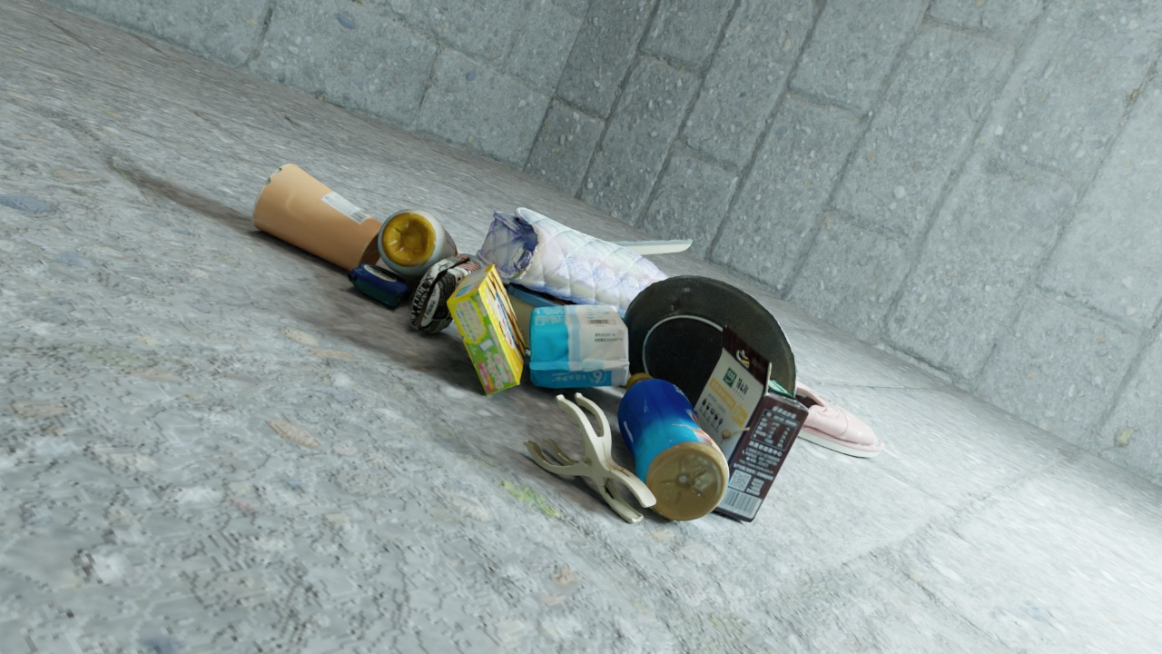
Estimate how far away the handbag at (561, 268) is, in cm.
90.6
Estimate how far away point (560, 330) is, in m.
0.882
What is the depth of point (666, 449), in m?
0.653
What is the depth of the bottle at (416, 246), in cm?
91.1
